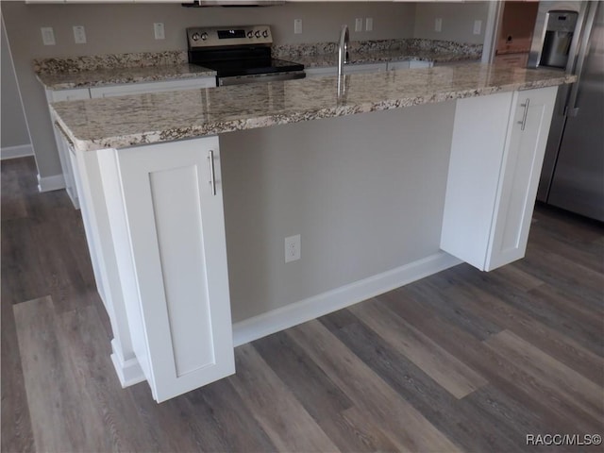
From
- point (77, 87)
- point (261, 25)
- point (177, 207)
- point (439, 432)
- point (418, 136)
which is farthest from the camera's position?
point (261, 25)

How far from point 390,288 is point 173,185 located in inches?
58.7

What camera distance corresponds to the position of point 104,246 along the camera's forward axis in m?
1.60

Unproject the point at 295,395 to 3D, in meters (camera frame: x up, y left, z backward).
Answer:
(-0.64, 0.02, -1.83)

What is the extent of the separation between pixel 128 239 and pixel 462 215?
171 centimetres

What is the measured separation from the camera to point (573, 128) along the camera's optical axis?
3232mm

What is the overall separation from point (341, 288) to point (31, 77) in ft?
8.96

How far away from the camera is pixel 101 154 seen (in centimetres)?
137

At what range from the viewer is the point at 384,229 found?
2354 millimetres

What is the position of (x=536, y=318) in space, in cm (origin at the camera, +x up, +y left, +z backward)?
(-44, -111, -229)

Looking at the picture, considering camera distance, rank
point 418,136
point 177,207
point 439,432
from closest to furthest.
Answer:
point 177,207 → point 439,432 → point 418,136

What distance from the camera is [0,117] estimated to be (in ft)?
14.7

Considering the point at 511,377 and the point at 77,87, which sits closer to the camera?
the point at 511,377

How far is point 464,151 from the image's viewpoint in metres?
2.34

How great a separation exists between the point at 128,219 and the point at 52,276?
5.49 ft

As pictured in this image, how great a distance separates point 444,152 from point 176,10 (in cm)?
248

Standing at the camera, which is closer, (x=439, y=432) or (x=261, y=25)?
(x=439, y=432)

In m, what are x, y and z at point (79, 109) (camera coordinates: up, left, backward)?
(0.36, 0.68, -1.47)

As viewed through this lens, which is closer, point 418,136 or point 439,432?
point 439,432

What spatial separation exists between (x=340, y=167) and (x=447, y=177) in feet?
2.31

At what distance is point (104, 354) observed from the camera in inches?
81.0

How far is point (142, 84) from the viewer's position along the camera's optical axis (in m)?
3.24

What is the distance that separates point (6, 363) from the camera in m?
2.00
